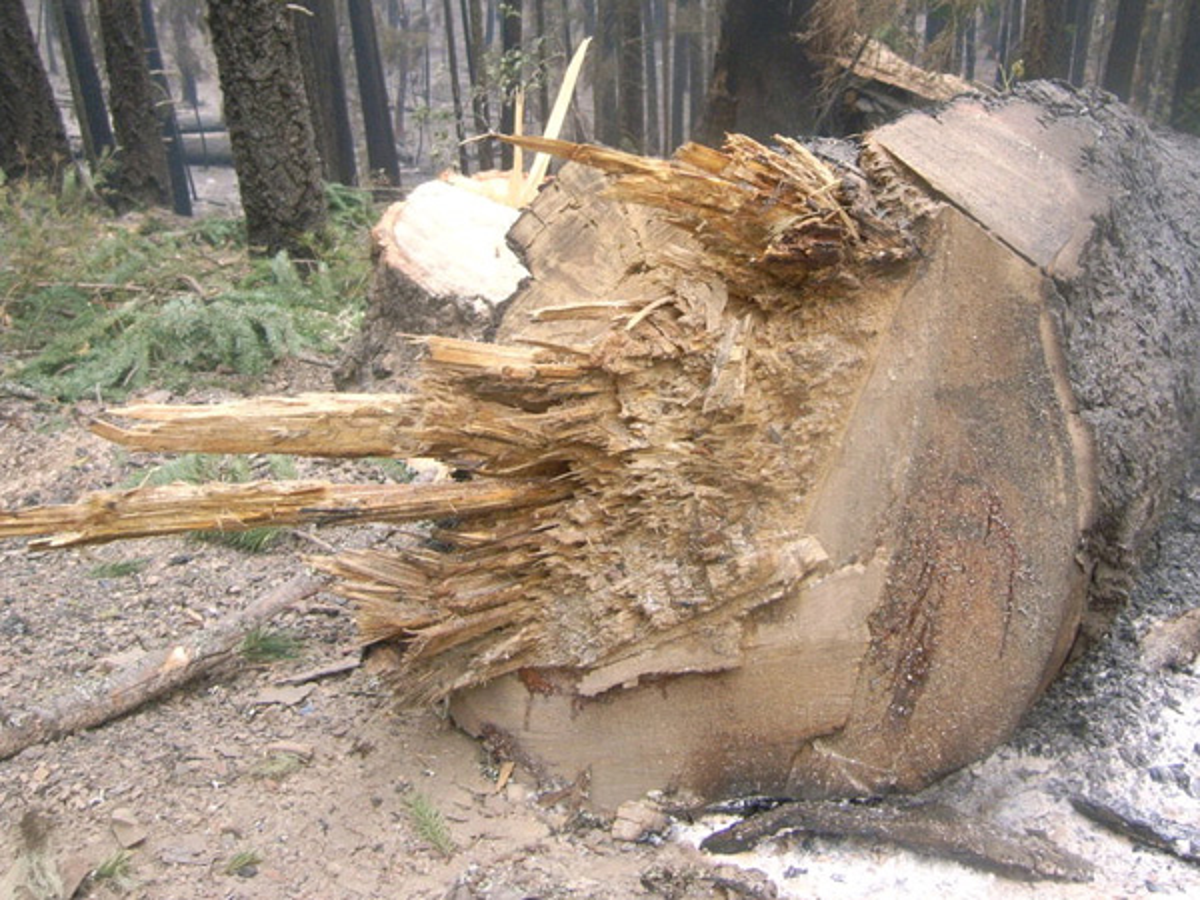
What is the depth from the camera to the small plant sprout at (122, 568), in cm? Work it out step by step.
Opposite edges: (91, 572), (146, 566)
Real span parallel to the image plane ≈ 17.3 cm
Span in pixels = √((146 - 91)² + (572 - 566)²) = 55 px
Focal length ≈ 1050 px
Distance from the camera = focal length × real span / span in pixels = 1050 × 17.3 / 55 = 330.3 cm
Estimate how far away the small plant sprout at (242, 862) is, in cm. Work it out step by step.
Opposite edges: (225, 864), (260, 864)
Real span parallel to the image plane ≈ 6.9 cm
Span in pixels = 260 - 225 = 35 px
Distance from the camera = focal length × real span / span in pixels = 1050 × 6.9 / 35 = 207.0 cm
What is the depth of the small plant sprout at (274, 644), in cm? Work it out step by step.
Opposite edges: (243, 644), (299, 649)
Real span parallel to the image plane ≈ 15.2 cm
Span in pixels = √((299 - 243)² + (649 - 644)²) = 56 px
Distance from the camera = focal length × real span / span in pixels = 1050 × 15.2 / 56 = 285.0 cm
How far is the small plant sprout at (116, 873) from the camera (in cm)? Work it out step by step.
Opposite edges: (118, 850), (118, 892)
Real span parallel to the image plane ≈ 7.9 cm
Span in pixels = 892 - 850 = 42 px
Distance from the camera = focal length × real span / span in pixels = 1050 × 7.9 / 42 = 197.5 cm
